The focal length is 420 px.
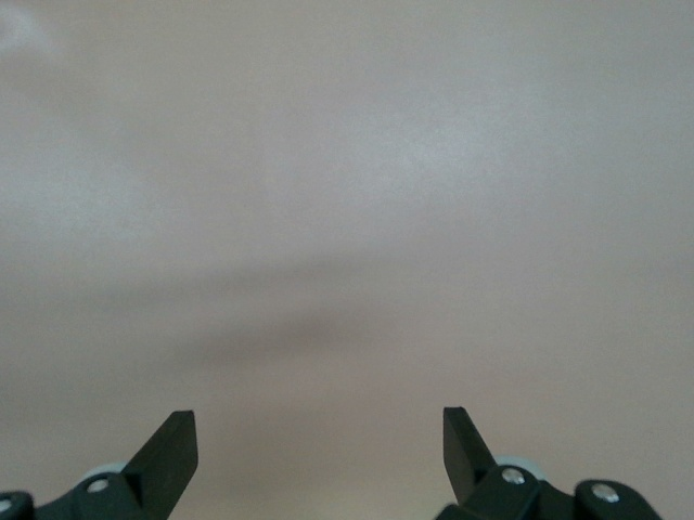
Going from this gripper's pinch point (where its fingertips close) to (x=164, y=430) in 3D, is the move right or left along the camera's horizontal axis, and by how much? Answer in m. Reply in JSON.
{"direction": "left", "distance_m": 0.048}

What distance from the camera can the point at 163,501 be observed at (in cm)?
12.5

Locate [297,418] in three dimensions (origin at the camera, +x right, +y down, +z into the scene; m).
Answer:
(-0.080, 0.242, 0.644)

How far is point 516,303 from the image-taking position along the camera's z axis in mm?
609

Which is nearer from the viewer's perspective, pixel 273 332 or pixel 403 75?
pixel 403 75

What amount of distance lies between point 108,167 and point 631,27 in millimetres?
745

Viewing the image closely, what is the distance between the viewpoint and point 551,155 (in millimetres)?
579

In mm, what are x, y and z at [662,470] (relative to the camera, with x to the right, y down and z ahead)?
(476, 319, 635)

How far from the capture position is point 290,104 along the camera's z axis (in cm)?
58.3

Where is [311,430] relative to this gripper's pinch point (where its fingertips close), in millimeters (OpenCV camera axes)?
(-48, 201, 482)

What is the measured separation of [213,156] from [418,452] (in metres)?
0.539

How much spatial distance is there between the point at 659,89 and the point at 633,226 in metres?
0.186

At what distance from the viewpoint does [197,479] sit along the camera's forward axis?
0.663 metres

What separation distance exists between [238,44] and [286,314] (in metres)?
0.386

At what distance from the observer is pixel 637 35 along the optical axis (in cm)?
55.3

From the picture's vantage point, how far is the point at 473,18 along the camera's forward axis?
55.9 cm

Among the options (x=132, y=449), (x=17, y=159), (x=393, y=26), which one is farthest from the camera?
(x=132, y=449)

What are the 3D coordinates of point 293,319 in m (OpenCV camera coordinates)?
(-0.084, 0.085, 0.624)

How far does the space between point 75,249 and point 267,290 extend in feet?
0.965

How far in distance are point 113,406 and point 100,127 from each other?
0.425 meters

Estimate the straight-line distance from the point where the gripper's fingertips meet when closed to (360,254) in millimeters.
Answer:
450

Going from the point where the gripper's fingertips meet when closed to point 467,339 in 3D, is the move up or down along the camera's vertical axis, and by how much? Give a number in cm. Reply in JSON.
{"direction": "down", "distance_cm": 5.5}

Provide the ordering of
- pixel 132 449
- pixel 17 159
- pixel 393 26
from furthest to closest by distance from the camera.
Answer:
pixel 132 449 → pixel 17 159 → pixel 393 26

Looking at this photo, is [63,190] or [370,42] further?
[63,190]

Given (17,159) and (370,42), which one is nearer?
(370,42)

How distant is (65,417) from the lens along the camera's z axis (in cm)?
65.7

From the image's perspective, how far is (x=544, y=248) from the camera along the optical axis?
59.7cm
